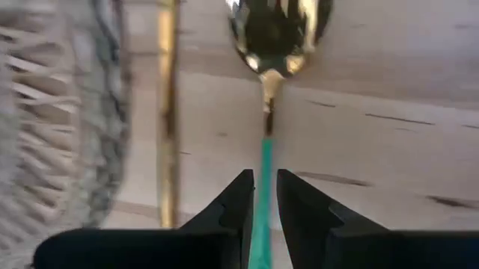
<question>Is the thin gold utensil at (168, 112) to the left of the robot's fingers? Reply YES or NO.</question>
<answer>YES</answer>
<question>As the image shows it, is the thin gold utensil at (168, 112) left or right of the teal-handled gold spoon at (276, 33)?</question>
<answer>Left</answer>
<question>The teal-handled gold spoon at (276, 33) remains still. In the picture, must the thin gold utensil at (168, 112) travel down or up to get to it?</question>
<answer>Up</answer>
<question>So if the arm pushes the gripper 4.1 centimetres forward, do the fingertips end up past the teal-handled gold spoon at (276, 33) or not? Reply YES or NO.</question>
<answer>YES</answer>
